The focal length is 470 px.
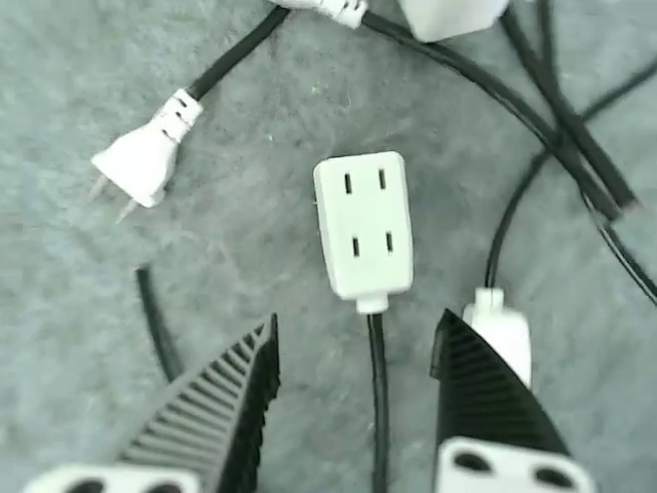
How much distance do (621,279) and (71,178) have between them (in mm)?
190

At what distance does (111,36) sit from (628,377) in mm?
217

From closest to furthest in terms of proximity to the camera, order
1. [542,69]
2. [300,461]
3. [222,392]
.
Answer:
[222,392]
[542,69]
[300,461]

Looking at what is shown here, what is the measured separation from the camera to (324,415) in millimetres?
176

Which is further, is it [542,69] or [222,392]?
[542,69]

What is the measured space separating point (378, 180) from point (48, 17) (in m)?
0.116

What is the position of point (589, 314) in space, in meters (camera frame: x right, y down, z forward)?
(0.096, 0.026, 0.167)

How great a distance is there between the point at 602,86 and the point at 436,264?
0.238 feet

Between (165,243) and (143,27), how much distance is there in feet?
0.226

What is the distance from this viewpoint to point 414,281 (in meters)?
0.162

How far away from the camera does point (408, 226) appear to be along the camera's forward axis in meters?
0.146

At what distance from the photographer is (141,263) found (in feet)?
0.522

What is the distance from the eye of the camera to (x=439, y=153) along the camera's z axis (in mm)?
152

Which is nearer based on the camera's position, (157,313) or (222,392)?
(222,392)

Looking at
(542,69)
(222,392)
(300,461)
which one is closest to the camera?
(222,392)

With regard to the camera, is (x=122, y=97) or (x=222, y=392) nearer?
(x=222, y=392)

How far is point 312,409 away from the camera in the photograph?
17.5cm

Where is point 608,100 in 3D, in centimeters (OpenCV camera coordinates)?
(8.7, -4.3, 14.1)

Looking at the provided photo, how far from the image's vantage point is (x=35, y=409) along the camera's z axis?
0.567ft

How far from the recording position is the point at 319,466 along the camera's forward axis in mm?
183

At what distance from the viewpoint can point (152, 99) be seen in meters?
0.150

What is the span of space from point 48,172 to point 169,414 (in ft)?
0.348

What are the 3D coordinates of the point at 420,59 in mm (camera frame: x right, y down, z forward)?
(32, -57, 146)
